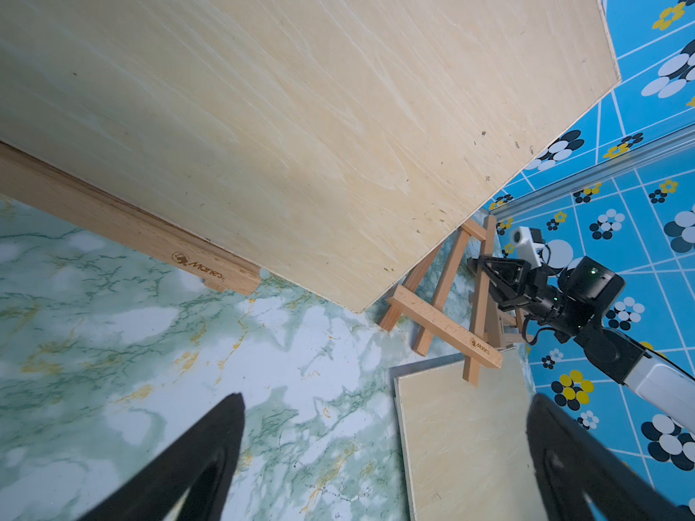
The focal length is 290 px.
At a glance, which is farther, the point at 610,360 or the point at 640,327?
the point at 640,327

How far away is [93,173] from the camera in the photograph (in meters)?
0.20

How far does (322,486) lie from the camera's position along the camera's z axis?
30.0 centimetres

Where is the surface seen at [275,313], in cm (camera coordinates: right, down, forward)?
(-7.2, 5.0, 31.8)

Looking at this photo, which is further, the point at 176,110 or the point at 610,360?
the point at 610,360

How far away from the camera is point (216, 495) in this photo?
0.298 feet

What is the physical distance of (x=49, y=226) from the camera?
226 mm

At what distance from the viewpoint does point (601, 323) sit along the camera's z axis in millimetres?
413

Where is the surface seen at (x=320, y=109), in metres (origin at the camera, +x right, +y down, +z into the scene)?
(-0.016, -0.091, 0.185)

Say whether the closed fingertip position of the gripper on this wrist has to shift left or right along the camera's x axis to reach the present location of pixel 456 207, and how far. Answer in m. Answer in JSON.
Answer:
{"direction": "right", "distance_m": 0.086}

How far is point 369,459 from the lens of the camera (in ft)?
1.12

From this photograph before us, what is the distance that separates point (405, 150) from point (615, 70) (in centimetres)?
16.2

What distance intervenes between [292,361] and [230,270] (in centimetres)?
12.6

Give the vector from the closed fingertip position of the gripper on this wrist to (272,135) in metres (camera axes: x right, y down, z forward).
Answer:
(-0.059, -0.122, 0.096)

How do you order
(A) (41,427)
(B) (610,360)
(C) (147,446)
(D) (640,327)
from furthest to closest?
(D) (640,327) → (B) (610,360) → (C) (147,446) → (A) (41,427)

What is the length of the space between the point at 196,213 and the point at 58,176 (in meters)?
0.07

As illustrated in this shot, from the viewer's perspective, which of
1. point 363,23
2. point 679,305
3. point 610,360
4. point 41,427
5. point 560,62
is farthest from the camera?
point 679,305

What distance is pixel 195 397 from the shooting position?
0.833ft

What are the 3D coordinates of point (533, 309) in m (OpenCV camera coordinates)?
(0.305, 0.074, 0.447)

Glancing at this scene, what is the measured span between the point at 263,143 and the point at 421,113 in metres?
0.11

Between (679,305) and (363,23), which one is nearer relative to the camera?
(363,23)

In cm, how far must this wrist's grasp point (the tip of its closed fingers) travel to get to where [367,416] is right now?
29.1

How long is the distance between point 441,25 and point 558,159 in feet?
2.33

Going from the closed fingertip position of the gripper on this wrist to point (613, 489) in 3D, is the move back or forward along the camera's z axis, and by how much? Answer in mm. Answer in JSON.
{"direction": "back", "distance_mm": 40}

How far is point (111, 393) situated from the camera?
224 mm

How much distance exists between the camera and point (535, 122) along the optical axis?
20.4 centimetres

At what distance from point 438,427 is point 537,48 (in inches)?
17.44
